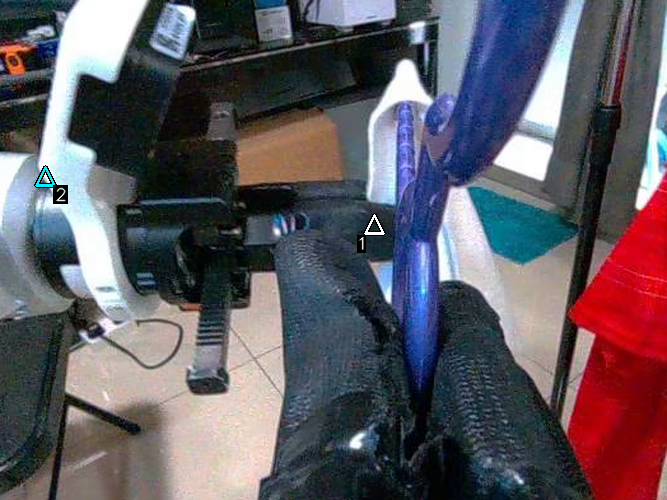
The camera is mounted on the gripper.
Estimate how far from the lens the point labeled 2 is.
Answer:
It's about 137 millimeters away.
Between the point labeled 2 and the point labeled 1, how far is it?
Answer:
101 millimeters or so.
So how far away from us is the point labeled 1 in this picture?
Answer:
182 millimeters.
